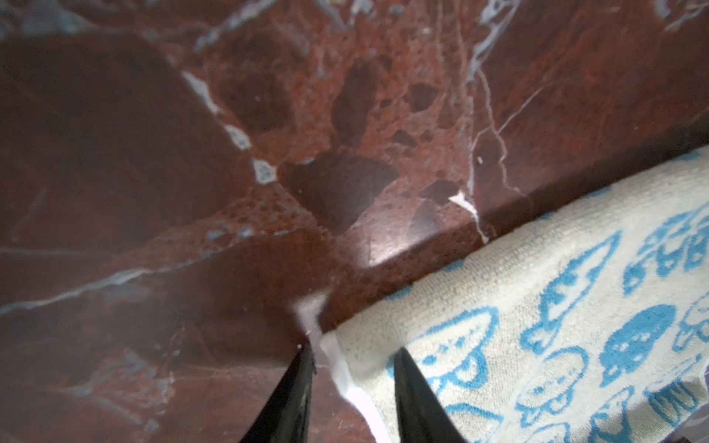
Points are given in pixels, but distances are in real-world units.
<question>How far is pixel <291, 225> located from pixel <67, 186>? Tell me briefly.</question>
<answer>roughly 5.0cm</answer>
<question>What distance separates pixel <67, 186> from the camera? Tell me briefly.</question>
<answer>It's 5.6cm away.</answer>
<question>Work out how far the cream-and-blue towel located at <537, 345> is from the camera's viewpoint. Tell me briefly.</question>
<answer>I'd estimate 11.6cm.</answer>
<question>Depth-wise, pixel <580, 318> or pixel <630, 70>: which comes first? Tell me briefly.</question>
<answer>Closer: pixel <630, 70></answer>
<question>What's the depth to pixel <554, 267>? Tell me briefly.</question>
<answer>Around 9.4cm.</answer>
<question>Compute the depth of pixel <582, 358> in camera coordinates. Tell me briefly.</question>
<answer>Its depth is about 13.6cm.</answer>
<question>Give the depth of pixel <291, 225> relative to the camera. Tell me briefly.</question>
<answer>Pixel <291, 225> sits about 7.3cm away.</answer>
